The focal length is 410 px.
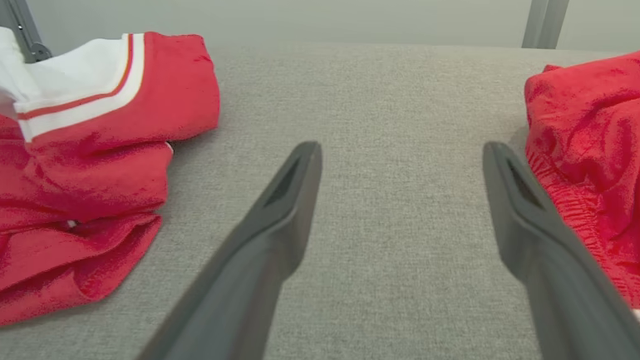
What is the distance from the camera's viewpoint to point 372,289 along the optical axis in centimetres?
22.4

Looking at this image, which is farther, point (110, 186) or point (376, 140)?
point (376, 140)

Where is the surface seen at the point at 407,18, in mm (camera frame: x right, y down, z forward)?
(169, -313, 745)

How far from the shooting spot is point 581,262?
66 mm

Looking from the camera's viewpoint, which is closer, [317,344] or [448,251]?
[317,344]

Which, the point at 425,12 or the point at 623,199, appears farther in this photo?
the point at 425,12

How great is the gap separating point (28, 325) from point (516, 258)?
24.4 cm

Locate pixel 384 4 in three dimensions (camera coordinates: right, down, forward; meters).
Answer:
(0.121, -0.334, 0.733)

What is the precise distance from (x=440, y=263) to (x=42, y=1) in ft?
3.001

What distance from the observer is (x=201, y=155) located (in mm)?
317

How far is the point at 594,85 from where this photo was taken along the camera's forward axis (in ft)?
0.741

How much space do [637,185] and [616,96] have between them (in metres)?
0.055

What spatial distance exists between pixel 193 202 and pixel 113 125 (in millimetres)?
66

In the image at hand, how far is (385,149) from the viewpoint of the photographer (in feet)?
0.994

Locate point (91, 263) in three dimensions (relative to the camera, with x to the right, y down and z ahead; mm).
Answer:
(-122, 44, 243)

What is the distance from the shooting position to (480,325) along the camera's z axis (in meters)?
0.204

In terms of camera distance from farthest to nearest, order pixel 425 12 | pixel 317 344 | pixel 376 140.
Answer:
pixel 425 12, pixel 376 140, pixel 317 344

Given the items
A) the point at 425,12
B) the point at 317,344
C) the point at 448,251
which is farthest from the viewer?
the point at 425,12

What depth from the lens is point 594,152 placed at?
219mm

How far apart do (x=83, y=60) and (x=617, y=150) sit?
359mm

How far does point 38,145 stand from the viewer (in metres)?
0.219

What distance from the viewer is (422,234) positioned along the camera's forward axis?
0.244 meters

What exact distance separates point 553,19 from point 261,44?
1.933 ft
